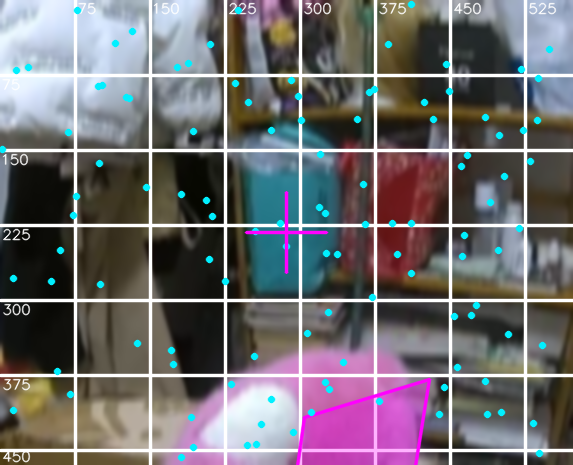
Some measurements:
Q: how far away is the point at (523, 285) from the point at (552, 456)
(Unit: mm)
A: 362 millimetres
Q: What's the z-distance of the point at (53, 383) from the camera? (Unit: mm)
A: 1052 millimetres
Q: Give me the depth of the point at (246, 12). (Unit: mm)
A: 996 millimetres
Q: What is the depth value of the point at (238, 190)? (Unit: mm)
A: 1058 millimetres
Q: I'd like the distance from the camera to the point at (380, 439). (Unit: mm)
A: 99 millimetres
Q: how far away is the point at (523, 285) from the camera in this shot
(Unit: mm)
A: 919 millimetres
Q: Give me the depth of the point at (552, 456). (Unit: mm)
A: 899 millimetres
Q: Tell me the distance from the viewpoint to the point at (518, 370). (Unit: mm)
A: 938 millimetres
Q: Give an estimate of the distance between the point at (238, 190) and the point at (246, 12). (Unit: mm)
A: 371 millimetres
